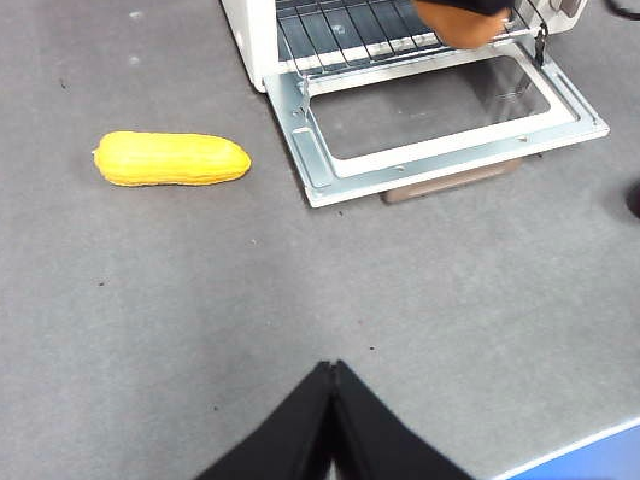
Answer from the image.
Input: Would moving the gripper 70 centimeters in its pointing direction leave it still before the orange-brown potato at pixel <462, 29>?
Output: Nope.
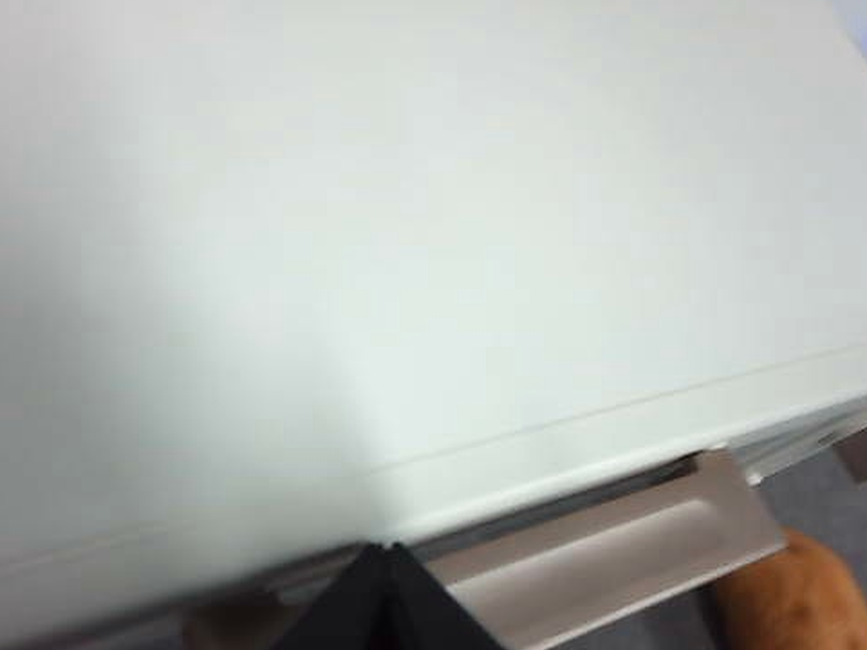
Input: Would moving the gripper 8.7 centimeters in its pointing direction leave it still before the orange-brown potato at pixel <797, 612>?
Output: Yep.
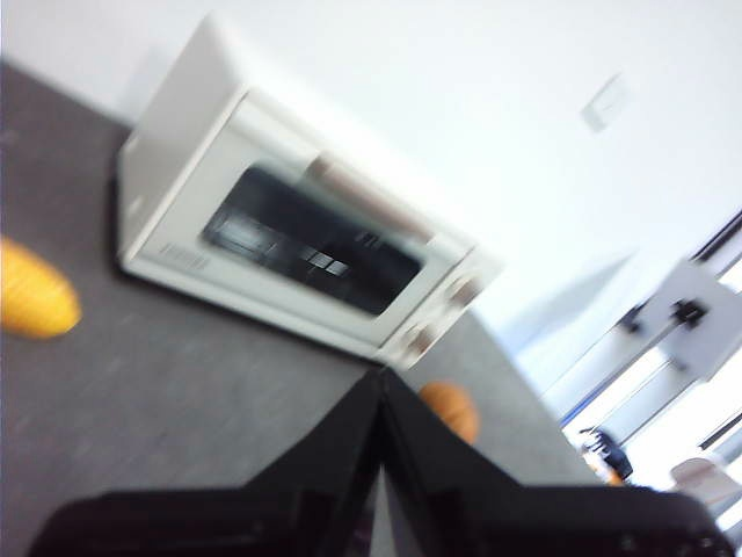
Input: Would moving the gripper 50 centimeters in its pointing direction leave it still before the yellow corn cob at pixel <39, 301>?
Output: Nope.
